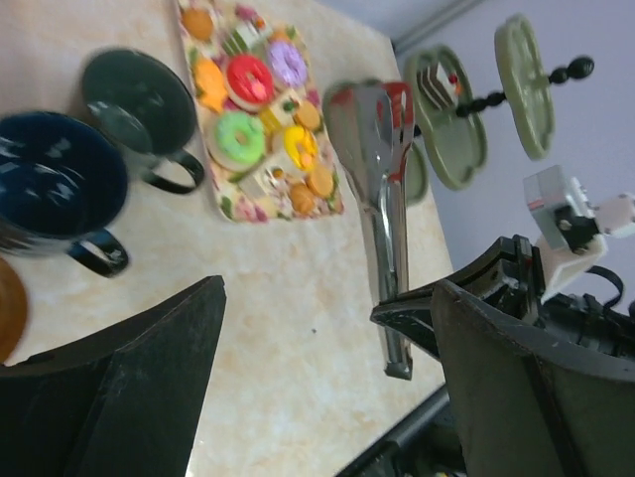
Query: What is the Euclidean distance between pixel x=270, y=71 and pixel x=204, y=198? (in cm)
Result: Approx. 19.7 cm.
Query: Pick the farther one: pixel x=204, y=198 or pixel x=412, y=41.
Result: Pixel x=412, y=41.
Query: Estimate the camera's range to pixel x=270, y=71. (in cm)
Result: Approx. 49.8 cm.
